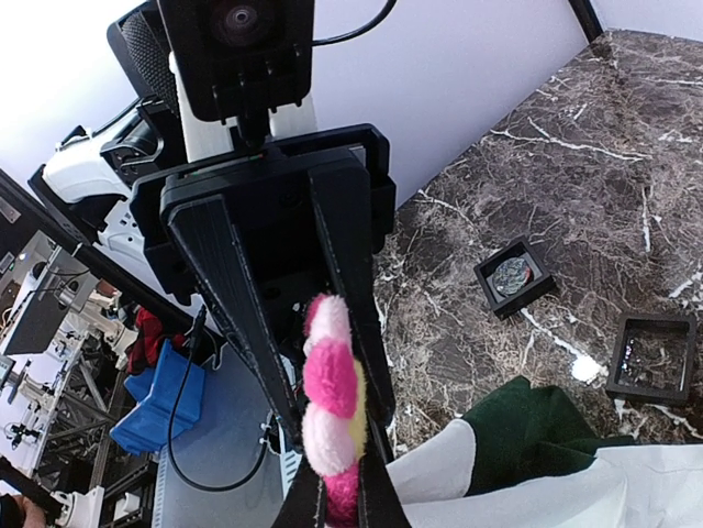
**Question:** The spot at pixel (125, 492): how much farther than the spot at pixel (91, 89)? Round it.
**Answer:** 17 cm

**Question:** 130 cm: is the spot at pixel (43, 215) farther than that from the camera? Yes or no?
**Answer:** no

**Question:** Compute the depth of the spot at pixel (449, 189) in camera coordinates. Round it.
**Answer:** 55 cm

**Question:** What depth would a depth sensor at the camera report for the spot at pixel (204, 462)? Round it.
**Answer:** 54 cm

